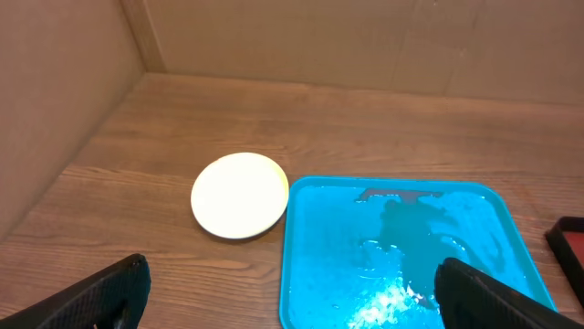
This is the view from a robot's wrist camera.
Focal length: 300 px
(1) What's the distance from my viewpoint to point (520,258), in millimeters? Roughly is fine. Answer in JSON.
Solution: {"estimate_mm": 497}
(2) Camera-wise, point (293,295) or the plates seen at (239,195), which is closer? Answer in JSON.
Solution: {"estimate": "point (293,295)"}
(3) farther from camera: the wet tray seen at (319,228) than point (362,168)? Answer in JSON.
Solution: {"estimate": false}
